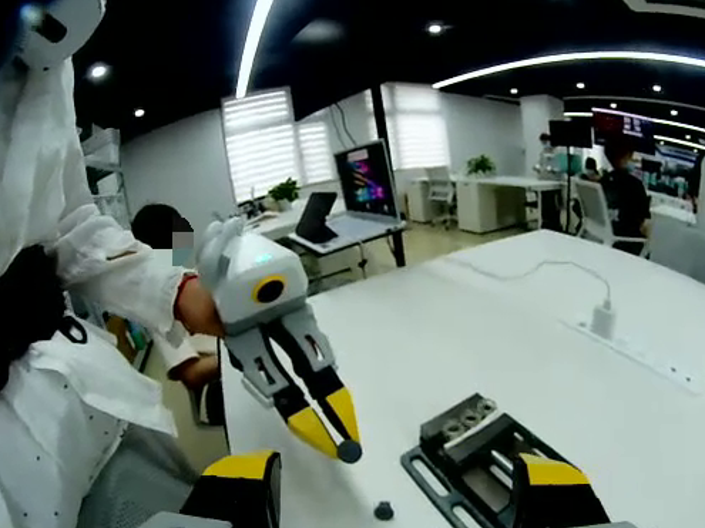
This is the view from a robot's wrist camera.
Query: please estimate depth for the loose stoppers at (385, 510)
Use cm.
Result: 20.5 centimeters
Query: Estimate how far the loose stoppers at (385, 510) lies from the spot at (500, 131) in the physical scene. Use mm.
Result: 6246 millimeters
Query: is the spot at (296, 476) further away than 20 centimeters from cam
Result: yes
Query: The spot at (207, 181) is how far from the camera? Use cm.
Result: 382.8 centimeters
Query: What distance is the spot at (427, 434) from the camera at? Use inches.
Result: 9.9 inches
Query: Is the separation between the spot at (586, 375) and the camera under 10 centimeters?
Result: no
